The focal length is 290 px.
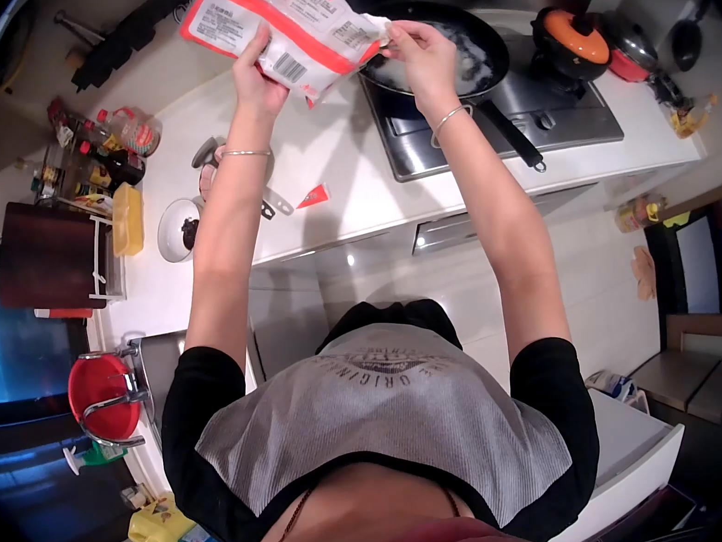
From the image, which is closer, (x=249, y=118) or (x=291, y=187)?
(x=249, y=118)

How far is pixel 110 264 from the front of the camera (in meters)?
0.698

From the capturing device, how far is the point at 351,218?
57.6 centimetres

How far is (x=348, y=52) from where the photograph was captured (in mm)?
245

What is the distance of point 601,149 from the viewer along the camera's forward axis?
18.27 inches

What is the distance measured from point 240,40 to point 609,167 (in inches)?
32.14

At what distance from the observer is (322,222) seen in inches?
23.07

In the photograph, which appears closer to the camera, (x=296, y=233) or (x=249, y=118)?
(x=249, y=118)

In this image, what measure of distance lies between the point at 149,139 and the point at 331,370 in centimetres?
90.0

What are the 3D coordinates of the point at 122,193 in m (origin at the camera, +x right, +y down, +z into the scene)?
(-0.732, -0.229, 0.618)

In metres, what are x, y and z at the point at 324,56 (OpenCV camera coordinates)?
(-0.039, -0.226, 0.237)

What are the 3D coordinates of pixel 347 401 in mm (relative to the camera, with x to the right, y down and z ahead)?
(-12, 116, 234)

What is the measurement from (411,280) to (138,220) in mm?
1198

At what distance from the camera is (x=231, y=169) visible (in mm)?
291

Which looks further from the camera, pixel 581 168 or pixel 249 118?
pixel 581 168

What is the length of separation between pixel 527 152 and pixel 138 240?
0.985 meters

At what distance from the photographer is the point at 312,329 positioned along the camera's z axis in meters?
1.348

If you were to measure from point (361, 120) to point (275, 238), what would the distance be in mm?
333

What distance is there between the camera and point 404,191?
0.563 meters

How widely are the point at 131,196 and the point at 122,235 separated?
141mm

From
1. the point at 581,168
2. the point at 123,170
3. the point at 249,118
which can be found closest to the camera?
the point at 249,118

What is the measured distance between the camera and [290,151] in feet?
1.998

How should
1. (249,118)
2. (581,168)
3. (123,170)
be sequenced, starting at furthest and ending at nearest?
(123,170), (581,168), (249,118)
